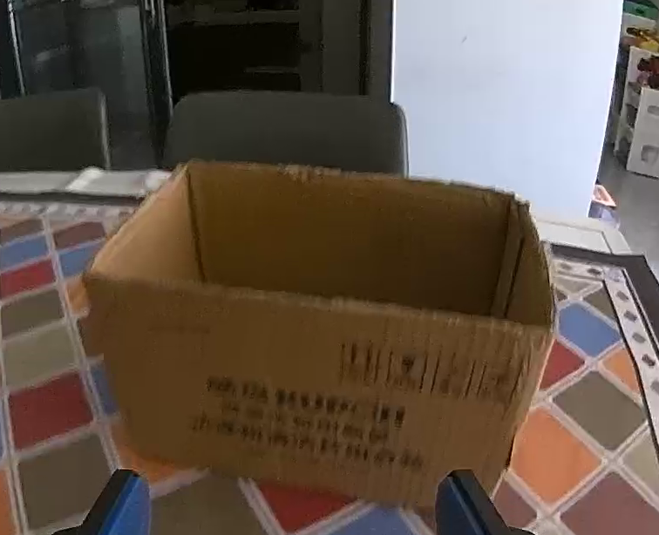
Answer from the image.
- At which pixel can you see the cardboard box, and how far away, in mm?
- (329, 361), 244mm
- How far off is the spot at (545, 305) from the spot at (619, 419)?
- As the crow flies, the spot at (619, 419) to the spot at (545, 305) is 201mm.
